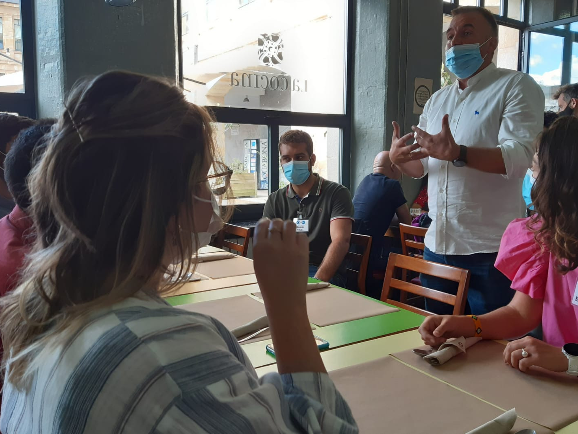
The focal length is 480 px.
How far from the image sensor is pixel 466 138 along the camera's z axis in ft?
6.81

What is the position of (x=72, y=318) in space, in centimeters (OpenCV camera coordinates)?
(-27, 12, 59)

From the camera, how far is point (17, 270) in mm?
1028

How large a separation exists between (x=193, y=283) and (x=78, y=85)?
1.39 m

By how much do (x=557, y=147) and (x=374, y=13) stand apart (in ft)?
11.8

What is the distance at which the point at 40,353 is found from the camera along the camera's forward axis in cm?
59

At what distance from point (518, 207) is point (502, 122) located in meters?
0.36

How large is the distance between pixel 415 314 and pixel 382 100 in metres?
3.16

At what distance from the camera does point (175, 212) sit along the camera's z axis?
2.15 feet

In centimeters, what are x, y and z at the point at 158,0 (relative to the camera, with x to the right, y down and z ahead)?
(-85, -141, 313)

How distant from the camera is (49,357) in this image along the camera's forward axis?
58 cm

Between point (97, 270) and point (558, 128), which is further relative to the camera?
point (558, 128)

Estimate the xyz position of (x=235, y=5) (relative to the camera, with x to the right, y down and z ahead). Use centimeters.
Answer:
(-43, -171, 390)

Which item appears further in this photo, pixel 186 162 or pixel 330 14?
pixel 330 14

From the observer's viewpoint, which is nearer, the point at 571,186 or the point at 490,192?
the point at 571,186

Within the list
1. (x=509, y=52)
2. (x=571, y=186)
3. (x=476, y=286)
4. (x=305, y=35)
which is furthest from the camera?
(x=509, y=52)

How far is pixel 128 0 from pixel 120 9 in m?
0.38

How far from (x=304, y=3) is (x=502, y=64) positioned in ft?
9.58

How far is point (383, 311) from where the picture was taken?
1595mm

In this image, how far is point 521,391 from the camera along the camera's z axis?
1.01 metres

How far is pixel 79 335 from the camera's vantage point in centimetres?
56

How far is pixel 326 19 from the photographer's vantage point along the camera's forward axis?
14.7 ft

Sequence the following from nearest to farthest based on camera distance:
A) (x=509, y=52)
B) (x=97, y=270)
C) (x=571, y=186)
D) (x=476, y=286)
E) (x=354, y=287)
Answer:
(x=97, y=270) → (x=571, y=186) → (x=476, y=286) → (x=354, y=287) → (x=509, y=52)
